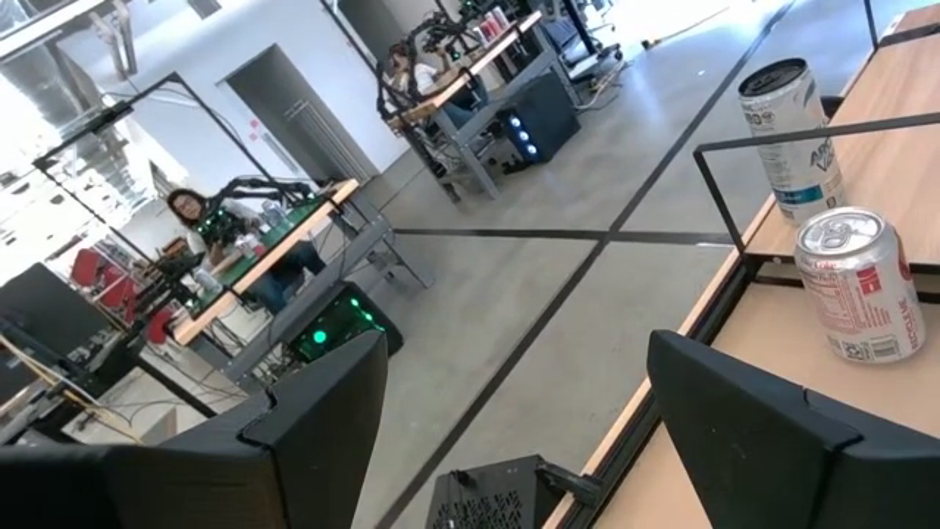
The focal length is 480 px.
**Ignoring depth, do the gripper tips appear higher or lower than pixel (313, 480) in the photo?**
Higher.

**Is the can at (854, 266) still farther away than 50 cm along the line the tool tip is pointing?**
No.

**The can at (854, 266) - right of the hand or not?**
Yes.

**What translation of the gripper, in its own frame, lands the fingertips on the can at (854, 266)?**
27.7 cm to the right, then 6.4 cm down, then 24.0 cm forward.

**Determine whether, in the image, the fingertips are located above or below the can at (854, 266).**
Below.

